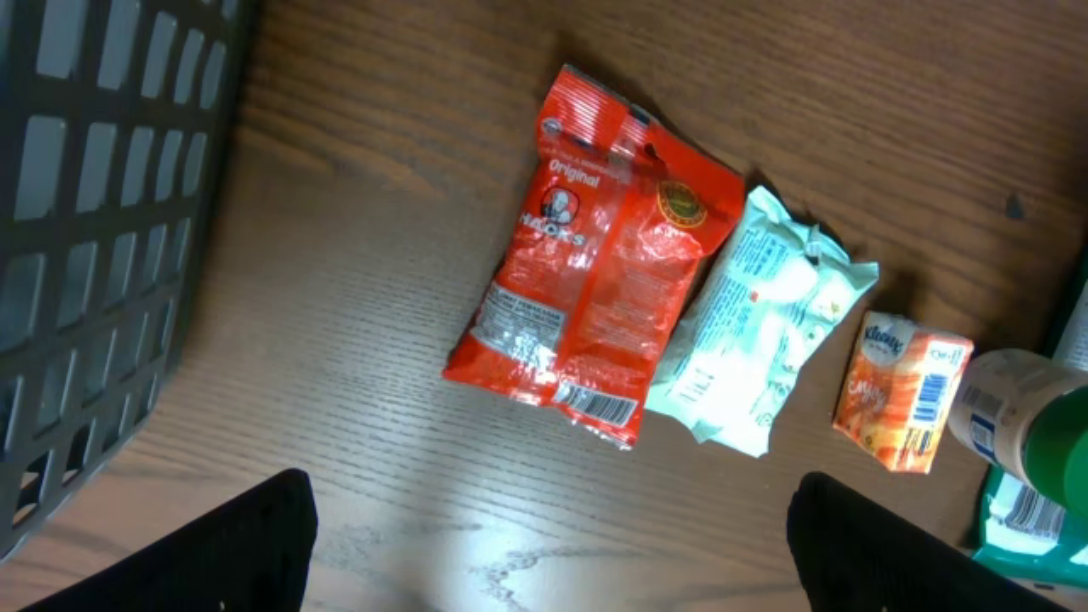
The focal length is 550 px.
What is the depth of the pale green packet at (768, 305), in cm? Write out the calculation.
Actual size ≈ 12.6 cm
Opposite edges: (690, 427), (817, 230)
Size in the image = √((817 − 690)² + (427 − 230)²) = 234 px
Depth = focal length × actual size / size in the image = 550 × 12.6 / 234 = 29.6 cm
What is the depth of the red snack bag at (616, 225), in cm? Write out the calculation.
Actual size ≈ 15.0 cm
Opposite edges: (547, 403), (657, 121)
Size in the image = √((657 − 547)² + (403 − 121)²) = 303 px
Depth = focal length × actual size / size in the image = 550 × 15.0 / 303 = 27.2 cm
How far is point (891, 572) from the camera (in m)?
0.069
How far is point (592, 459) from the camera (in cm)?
32.6
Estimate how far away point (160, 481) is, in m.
0.309
